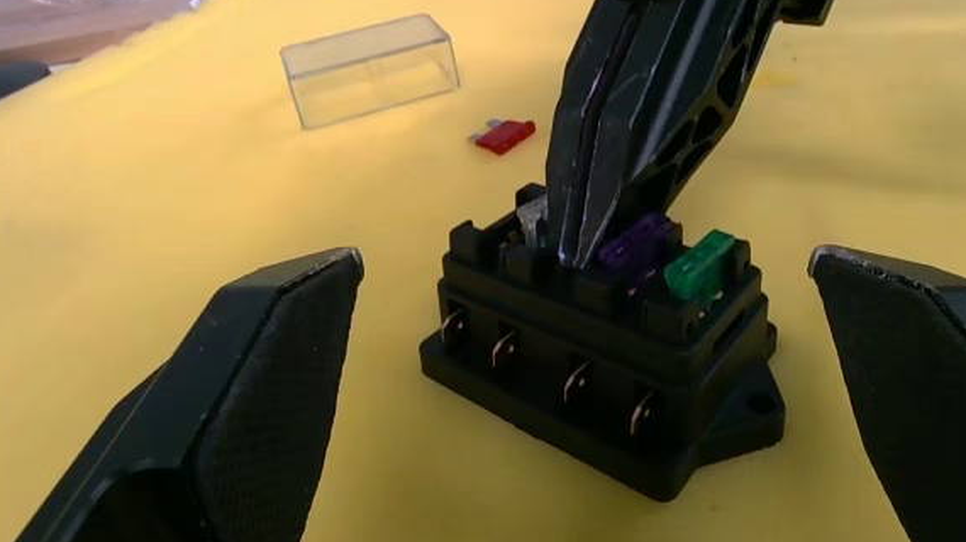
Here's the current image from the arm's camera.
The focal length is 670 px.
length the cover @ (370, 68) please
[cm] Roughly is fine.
Around 7 cm, longest side.
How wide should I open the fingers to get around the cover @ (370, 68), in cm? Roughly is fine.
4 cm or so.
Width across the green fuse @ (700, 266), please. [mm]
Looks like 10 mm.
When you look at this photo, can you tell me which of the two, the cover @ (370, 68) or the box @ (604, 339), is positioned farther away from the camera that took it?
The cover lies farther out.
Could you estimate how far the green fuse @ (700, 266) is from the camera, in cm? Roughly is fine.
Around 12 cm.
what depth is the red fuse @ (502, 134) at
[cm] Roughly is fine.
That's 24 cm.
